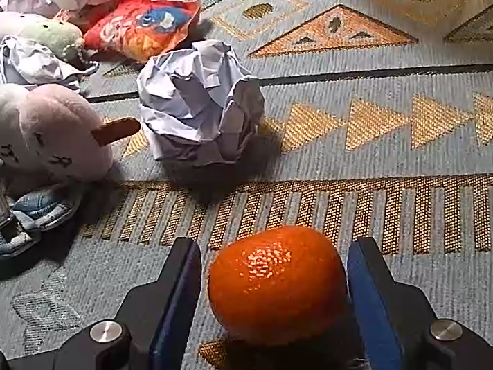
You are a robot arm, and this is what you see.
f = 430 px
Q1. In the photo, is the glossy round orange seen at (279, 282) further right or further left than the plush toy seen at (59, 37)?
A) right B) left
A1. A

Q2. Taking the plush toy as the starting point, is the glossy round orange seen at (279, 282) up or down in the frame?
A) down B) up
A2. A

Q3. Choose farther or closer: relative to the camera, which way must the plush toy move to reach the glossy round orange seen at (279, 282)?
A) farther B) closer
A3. B

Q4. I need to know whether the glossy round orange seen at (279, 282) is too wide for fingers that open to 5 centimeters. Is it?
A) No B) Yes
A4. A

